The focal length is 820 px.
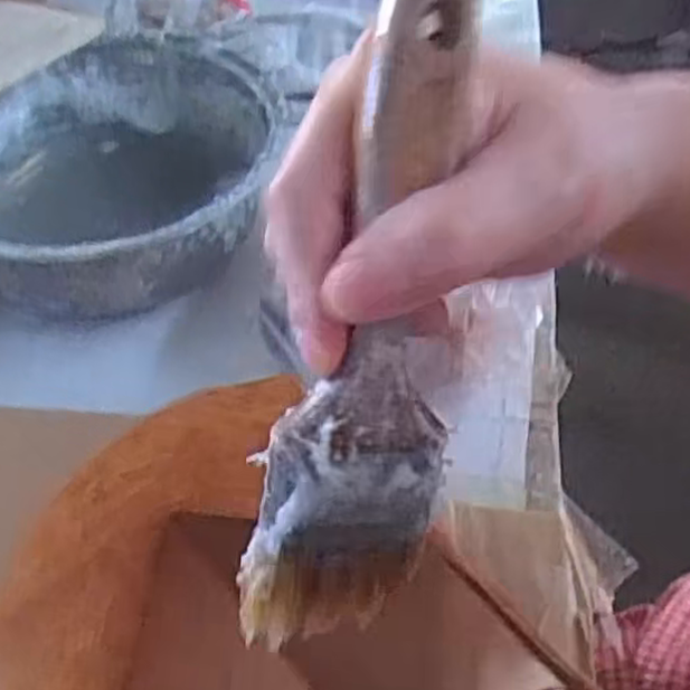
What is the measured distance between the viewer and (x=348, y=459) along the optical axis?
20.7 cm

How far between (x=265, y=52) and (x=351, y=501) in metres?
0.504

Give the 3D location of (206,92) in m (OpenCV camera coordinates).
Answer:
(-0.092, -0.159, 0.559)

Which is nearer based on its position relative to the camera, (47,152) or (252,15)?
(47,152)

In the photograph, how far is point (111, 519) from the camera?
0.283 m

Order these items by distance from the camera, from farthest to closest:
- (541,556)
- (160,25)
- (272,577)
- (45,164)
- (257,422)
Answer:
1. (160,25)
2. (45,164)
3. (541,556)
4. (257,422)
5. (272,577)

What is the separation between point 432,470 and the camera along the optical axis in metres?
0.217

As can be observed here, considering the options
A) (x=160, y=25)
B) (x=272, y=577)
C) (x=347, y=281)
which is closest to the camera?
(x=347, y=281)

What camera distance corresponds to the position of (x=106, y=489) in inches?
10.71

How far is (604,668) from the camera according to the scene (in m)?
0.444

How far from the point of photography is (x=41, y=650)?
232 mm

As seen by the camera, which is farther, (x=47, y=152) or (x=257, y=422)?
(x=47, y=152)

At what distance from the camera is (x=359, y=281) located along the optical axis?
0.604 ft

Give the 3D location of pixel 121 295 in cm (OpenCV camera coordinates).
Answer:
(-12.3, -2.5, 45.1)

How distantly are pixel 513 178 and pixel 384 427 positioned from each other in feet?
0.213

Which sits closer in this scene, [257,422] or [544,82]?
[544,82]

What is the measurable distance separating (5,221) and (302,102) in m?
0.235

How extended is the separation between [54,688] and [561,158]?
0.200 meters

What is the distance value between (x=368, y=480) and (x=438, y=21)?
4.10 inches

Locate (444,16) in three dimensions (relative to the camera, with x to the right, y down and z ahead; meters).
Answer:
(0.019, -0.066, 0.185)

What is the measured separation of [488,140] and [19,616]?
0.185 meters

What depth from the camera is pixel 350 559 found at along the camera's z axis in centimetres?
21.8

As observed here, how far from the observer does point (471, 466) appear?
1.354 feet
